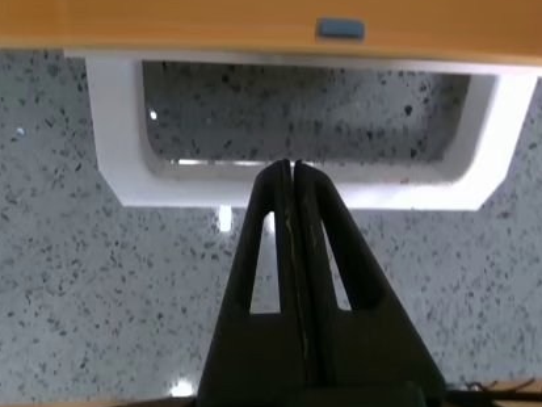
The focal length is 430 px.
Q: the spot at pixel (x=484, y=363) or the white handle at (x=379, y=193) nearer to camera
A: That would be the white handle at (x=379, y=193).
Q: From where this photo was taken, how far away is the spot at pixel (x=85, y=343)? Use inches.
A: Estimated at 8.2 inches.
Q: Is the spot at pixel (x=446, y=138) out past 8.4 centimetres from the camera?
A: Yes
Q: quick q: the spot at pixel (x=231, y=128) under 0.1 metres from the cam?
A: No
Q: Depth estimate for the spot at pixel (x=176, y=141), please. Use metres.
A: It's 0.172 metres away.
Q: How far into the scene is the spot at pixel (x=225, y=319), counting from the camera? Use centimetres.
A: Depth: 7.6 centimetres.
